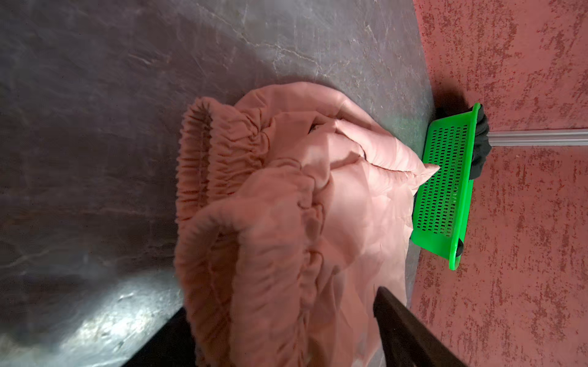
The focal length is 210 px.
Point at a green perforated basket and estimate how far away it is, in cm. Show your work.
Position in the image: (444, 196)
Endpoints: (434, 253), (458, 114)
Apparent size = √((458 − 434)² + (253 − 114)²) = 141 px
True size ≈ 31.2 cm
Depth = focal length × true size ÷ apparent size = 210 × 31.2 ÷ 141 = 46.5 cm
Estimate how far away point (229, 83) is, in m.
0.13
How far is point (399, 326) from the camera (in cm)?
7.4
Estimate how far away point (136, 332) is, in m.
0.11
